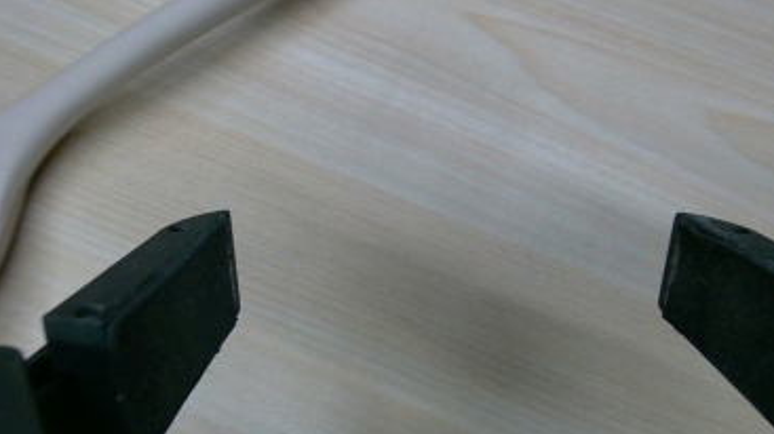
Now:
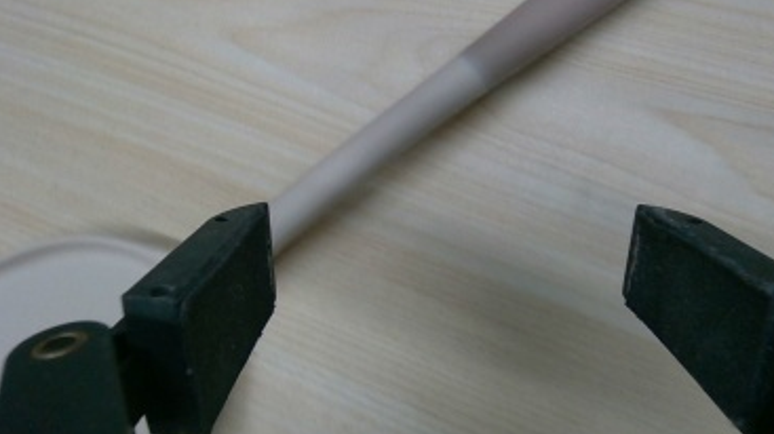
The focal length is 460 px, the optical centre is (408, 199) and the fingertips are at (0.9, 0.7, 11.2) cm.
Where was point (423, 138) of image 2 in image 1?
[246, 25]
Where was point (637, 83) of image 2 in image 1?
out of view
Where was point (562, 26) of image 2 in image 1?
out of view
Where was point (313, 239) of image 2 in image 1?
[119, 114]
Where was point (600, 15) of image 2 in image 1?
out of view
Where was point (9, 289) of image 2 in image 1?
out of view
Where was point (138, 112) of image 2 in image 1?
out of view
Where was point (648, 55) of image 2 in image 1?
out of view
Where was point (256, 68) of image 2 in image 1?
out of view
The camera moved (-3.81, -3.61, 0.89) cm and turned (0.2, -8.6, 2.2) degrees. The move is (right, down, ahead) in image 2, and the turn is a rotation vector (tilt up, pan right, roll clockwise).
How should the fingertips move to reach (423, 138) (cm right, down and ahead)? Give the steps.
In image 1: (246, 25)
Lens distortion: small
With the camera's turn undone = (246, 25) rotated by (-0.2, 8.6, -2.2) degrees = (314, 39)
Shift in x = 314 - 423 = -109 px
Pixels from centre = 314 - 408 = -94 px
Depth = (focal length × move right - pixels from centre × move ahead) / shift = (460 × (-3.81) - (-94) × 0.89) / (-109) = (-1752.6 - (-83.66)) / (-109) = -1668.94 / (-109) = 15.3 cm
Right of the camera = (x - centre x) × depth / focal length = (423 - 408) × 15.3 / 460 = 0.5 cm
Down from the camera = (y - centre y) × depth / focal length = (138 - 199) × 15.3 / 460 = -2.0 cm
Offset = (right, down, depth) - fingertips = (0.5, -2.0, 15.3) - (0.9, 0.7, 11.2) = (-0.4, -2.7, 4.1) cm
If I closed now, would that point be between the fingertips? no
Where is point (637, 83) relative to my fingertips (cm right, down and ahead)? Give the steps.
In image 1: out of view, so can't triangulate
Depth ≈ 14.6 cm
Right of the camera = (x - centre x) × depth / focal length = (637 - 408) × 14.6 / 460 = 7.3 cm
Down from the camera = (y - centre y) × depth / focal length = (83 - 199) × 14.6 / 460 = -3.7 cm
Offset = (right, down, depth) - fingertips = (7.3, -3.7, 14.6) - (0.9, 0.7, 11.2) = (6.4, -4.4, 3.4) cm
If I closed now, would that point be between the fingertips? no
